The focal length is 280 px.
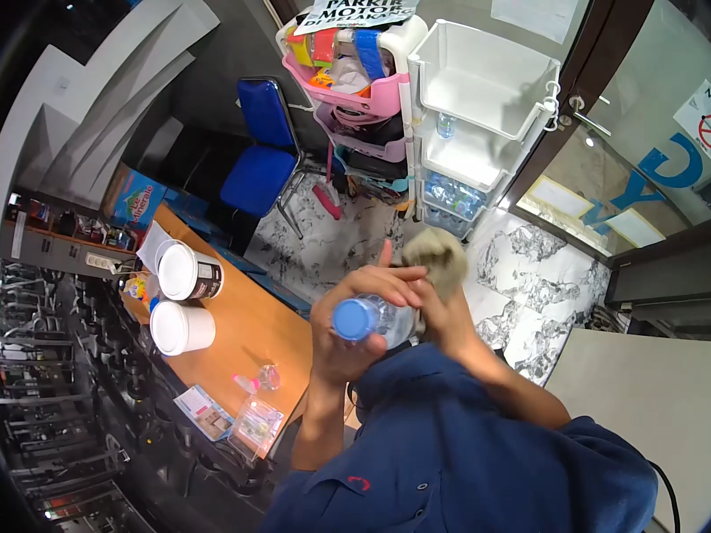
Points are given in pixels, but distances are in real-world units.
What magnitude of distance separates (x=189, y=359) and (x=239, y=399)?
32.1cm

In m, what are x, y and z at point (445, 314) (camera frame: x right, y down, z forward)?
(0.097, 0.052, 0.282)

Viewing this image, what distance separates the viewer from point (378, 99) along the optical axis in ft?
2.044

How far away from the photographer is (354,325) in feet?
0.655

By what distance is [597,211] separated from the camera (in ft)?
4.671

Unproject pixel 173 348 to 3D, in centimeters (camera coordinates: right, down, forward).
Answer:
(-66.4, 29.3, 80.4)

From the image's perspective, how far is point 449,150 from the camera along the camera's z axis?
969mm

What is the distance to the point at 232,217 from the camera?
2.007 meters

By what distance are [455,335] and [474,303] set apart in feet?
4.608

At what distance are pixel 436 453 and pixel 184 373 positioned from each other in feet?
4.047

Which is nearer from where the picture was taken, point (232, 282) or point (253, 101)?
point (232, 282)

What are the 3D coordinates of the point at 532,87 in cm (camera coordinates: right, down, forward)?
(49.0, -51.4, 53.1)

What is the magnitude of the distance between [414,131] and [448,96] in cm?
17.8

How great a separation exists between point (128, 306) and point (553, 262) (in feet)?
8.403

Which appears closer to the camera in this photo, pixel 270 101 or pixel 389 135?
pixel 389 135

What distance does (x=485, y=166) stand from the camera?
92.9 centimetres

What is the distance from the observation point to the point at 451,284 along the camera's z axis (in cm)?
28.2

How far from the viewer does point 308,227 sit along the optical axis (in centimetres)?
189.7

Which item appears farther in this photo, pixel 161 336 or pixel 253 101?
pixel 253 101

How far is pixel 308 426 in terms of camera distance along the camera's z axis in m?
0.319

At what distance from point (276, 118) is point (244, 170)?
377mm
